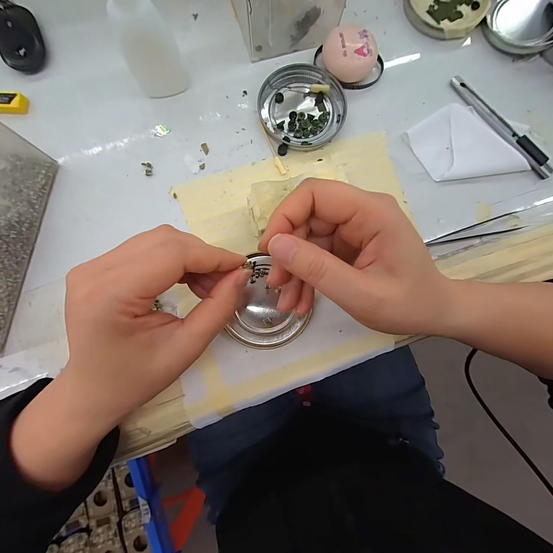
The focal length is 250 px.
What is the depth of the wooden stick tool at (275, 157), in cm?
23.0
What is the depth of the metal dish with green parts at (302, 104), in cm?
23.2
